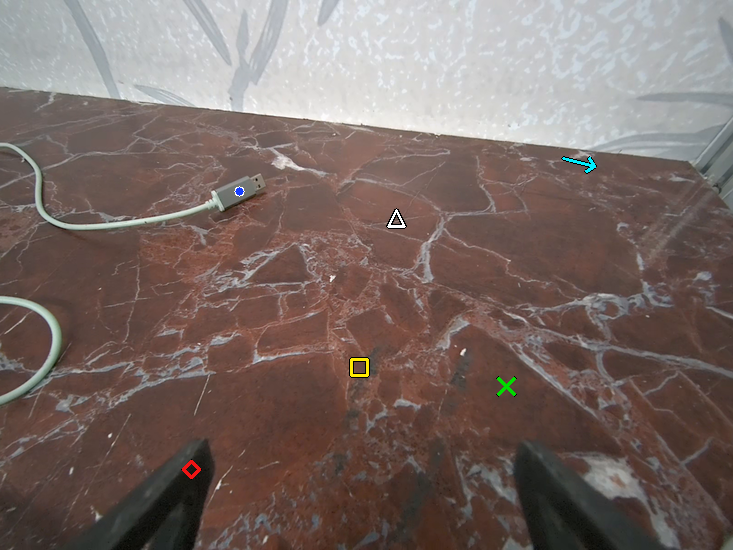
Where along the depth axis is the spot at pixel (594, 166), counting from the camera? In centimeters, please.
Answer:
34.0
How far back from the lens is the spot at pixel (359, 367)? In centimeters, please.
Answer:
18.6
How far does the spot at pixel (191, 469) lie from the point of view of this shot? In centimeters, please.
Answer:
8.2
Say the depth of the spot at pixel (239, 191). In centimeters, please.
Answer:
28.0
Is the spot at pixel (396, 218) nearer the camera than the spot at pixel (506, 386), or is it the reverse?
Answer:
spot at pixel (506, 386)
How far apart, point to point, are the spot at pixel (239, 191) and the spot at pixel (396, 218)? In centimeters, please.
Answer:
14.4
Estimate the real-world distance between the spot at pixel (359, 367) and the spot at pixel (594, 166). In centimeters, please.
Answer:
33.5
